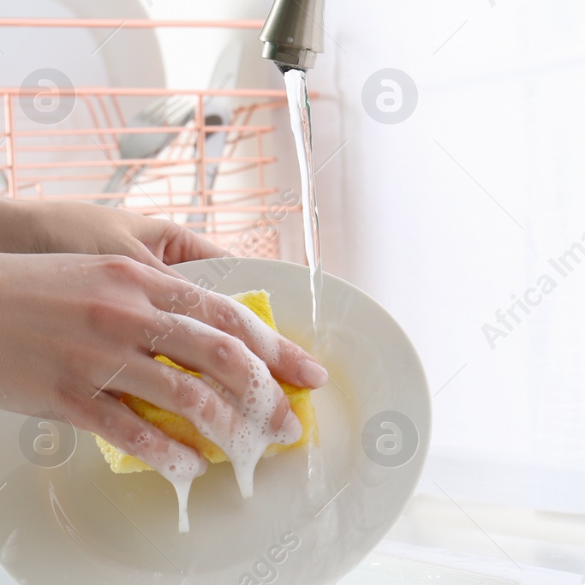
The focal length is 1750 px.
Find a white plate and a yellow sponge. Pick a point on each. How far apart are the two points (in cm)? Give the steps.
White plate: at (230, 534), depth ~ 78.1 cm
Yellow sponge: at (189, 428), depth ~ 74.6 cm
Offset in the image plane ~ 5.3 cm
Depth offset = 78.1 - 74.6 = 3.5 cm
Total distance = sqrt(offset in the image plane**2 + depth offset**2) = sqrt(5.3**2 + 3.5**2) = 6.4 cm
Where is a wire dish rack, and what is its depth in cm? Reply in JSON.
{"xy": [17, 165], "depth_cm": 111.2}
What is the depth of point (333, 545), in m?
0.771
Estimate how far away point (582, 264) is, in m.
0.931
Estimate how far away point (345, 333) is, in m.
0.811
